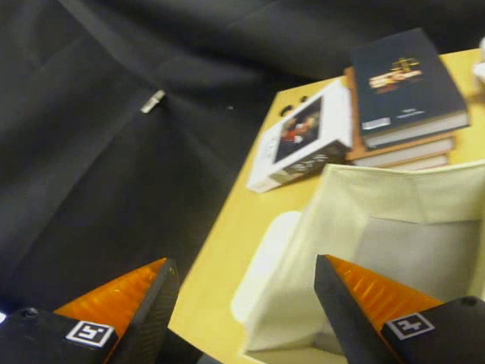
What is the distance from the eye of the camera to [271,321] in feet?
0.828

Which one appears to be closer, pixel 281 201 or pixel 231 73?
pixel 281 201

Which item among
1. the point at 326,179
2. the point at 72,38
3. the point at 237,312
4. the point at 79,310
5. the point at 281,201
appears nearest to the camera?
the point at 79,310

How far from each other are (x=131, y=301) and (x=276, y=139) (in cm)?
55.3

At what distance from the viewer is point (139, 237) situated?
87.5 cm

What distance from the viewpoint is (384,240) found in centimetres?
37.9

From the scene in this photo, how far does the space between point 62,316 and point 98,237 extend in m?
0.820

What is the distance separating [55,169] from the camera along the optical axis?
70.5 cm

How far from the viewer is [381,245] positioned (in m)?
0.377

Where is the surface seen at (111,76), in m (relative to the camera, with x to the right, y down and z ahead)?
(-0.449, -0.394, 0.821)

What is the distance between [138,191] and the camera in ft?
2.910

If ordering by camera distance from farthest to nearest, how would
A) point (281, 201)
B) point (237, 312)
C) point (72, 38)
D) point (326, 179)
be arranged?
point (72, 38) > point (281, 201) > point (237, 312) > point (326, 179)

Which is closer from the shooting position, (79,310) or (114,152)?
(79,310)

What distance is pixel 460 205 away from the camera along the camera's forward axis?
265 millimetres

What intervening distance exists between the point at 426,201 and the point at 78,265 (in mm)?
882

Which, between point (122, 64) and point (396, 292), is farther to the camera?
point (122, 64)

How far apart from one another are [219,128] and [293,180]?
524 millimetres

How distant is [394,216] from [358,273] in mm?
293

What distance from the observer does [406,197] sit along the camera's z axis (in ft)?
0.959

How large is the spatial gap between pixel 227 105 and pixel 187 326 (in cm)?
80.3

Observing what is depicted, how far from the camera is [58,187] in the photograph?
71.0 cm

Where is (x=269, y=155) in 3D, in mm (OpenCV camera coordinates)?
(59, -65, 598)

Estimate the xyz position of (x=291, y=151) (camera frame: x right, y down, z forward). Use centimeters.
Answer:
(9.2, -6.6, 52.1)
